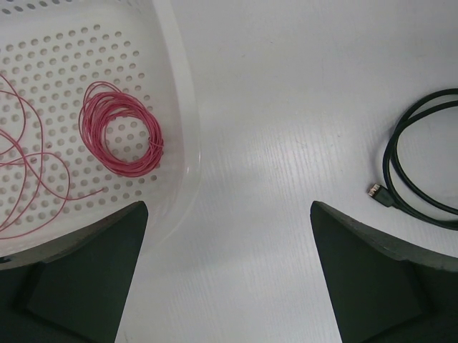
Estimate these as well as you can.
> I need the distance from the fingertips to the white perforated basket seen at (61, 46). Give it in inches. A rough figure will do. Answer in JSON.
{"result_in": 9}
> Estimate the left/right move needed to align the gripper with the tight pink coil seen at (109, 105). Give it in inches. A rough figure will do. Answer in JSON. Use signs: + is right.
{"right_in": -4}
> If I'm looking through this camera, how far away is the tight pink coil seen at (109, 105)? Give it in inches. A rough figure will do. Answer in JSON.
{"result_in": 10}
